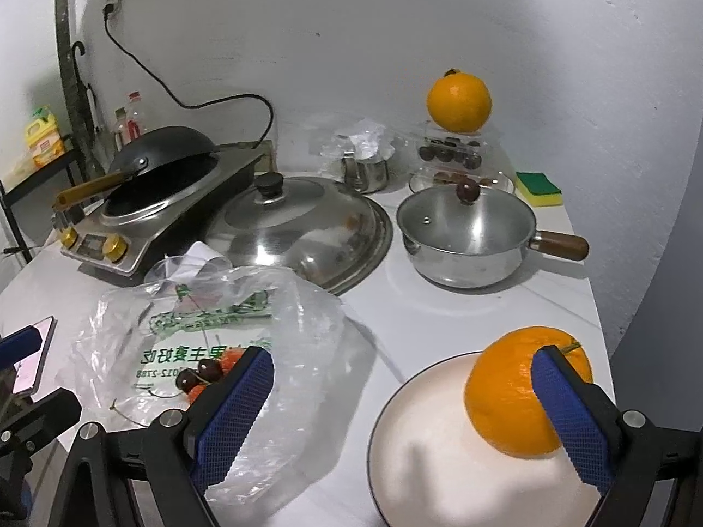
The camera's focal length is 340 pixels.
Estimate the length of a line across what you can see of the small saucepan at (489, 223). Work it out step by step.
Physical span ≈ 10.9 cm
Edge pixels: (479, 185), (505, 278)
Apparent span = sqrt((505 - 479)^2 + (278 - 185)^2) = 97 px
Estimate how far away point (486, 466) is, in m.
0.212
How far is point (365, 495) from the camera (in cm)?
20.5
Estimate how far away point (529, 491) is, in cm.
18.9
